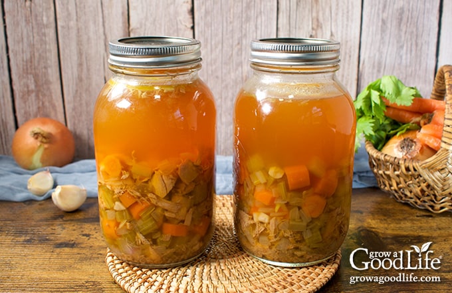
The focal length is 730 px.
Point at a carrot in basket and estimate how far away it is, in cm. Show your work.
Position in the image: (419, 105)
Edge pixels: (385, 104), (445, 105)
Size in the image = sqrt((445 - 385)^2 + (105 - 104)^2) = 60 px
True size: about 6.3 cm
Depth = focal length * true size / size in the image = 730 * 6.3 / 60 = 76.7 cm
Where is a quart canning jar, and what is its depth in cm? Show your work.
Position in the image: (155, 152)
Edge pixels: (153, 36), (157, 266)
Size in the image = sqrt((157 - 153)^2 + (266 - 36)^2) = 230 px
True size: about 17.9 cm
Depth = focal length * true size / size in the image = 730 * 17.9 / 230 = 56.8 cm
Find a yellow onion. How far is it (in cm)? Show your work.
Position in the image: (42, 144)
Edge pixels: (11, 145), (74, 142)
Size in the image = sqrt((74 - 11)^2 + (145 - 142)^2) = 63 px
True size: about 7.1 cm
Depth = focal length * true size / size in the image = 730 * 7.1 / 63 = 82.3 cm
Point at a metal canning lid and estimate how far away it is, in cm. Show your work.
Position in the image: (154, 51)
Edge pixels: (110, 52), (200, 50)
Size in the image = sqrt((200 - 110)^2 + (52 - 50)^2) = 90 px
True size: about 6.8 cm
Depth = focal length * true size / size in the image = 730 * 6.8 / 90 = 55.2 cm
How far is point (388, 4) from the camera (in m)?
0.814
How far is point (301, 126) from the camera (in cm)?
56.3
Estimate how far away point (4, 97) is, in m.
0.850
